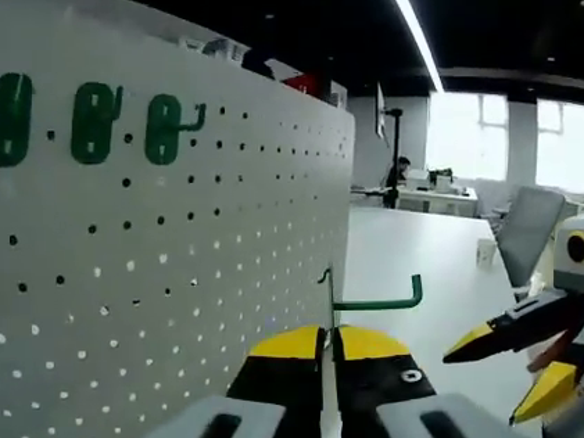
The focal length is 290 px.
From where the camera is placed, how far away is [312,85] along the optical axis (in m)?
4.200

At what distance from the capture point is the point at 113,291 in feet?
0.514

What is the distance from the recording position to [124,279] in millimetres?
164

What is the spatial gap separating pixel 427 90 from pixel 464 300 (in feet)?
17.430

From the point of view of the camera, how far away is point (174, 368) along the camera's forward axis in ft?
0.665

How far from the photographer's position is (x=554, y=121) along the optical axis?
3595mm

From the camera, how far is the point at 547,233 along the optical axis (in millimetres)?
718

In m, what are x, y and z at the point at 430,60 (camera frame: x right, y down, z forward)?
(1.823, -2.101, 3.178)

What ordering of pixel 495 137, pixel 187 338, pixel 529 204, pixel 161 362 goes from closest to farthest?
1. pixel 161 362
2. pixel 187 338
3. pixel 529 204
4. pixel 495 137

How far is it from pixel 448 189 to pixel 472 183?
5.601 feet

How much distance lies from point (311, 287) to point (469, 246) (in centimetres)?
94.5

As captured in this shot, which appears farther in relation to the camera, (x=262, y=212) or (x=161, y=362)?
(x=262, y=212)

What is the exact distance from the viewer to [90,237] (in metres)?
0.141

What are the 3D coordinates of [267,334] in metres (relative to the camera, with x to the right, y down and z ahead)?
(-0.030, 0.129, 0.308)

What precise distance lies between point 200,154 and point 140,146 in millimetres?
50

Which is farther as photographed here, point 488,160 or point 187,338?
point 488,160

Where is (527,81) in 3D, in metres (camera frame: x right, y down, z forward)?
(3.811, -2.176, 3.225)

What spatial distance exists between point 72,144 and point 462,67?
201.45 inches

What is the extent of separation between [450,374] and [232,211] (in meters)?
0.393

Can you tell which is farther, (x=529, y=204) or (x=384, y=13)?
(x=384, y=13)

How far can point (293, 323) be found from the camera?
0.355 meters

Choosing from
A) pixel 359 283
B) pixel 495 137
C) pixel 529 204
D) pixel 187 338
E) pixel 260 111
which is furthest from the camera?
pixel 495 137

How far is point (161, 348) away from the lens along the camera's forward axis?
19.2 centimetres
